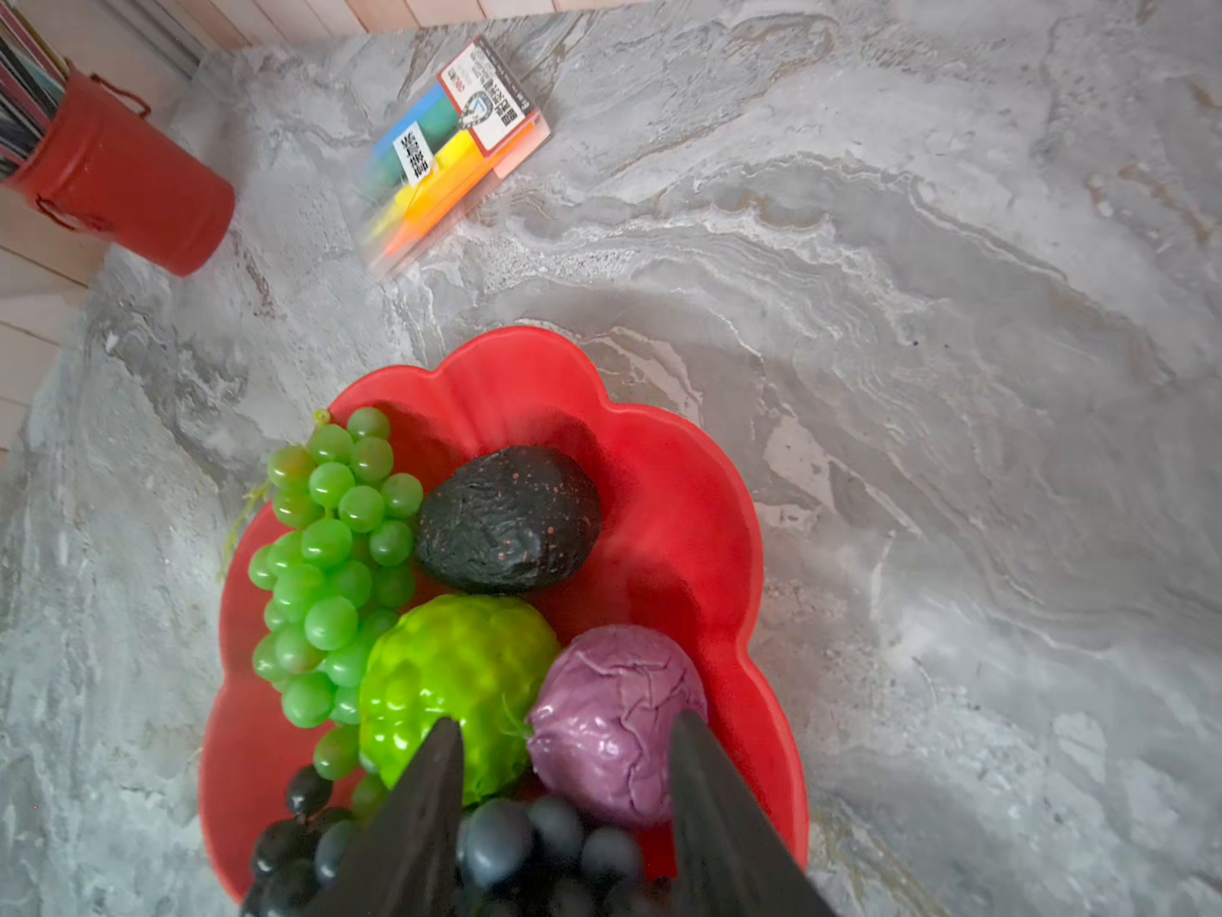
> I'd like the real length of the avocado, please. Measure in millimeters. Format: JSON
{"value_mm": 75}
